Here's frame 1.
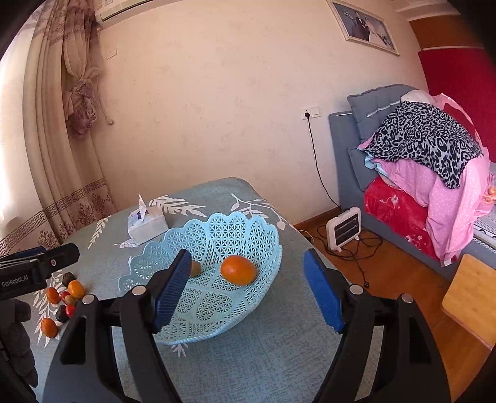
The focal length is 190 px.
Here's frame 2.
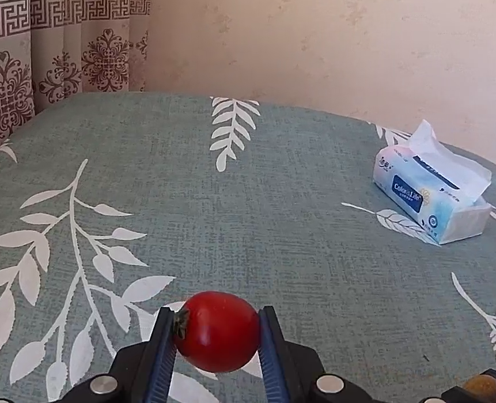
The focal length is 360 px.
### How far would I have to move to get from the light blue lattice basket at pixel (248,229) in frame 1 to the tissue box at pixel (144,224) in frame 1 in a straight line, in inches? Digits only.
10

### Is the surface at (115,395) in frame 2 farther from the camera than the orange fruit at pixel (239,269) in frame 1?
No.

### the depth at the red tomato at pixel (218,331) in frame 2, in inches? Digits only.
4

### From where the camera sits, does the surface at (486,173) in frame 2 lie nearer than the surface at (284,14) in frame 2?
Yes.

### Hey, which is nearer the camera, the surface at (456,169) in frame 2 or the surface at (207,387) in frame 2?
surface at (207,387) in frame 2

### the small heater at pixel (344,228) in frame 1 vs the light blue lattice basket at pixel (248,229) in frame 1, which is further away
small heater

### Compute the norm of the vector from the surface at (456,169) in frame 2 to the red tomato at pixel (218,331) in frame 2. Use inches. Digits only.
14

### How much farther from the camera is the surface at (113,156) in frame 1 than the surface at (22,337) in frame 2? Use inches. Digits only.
34

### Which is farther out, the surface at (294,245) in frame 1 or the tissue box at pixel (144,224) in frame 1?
tissue box at pixel (144,224) in frame 1

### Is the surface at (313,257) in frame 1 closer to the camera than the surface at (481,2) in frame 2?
Yes.

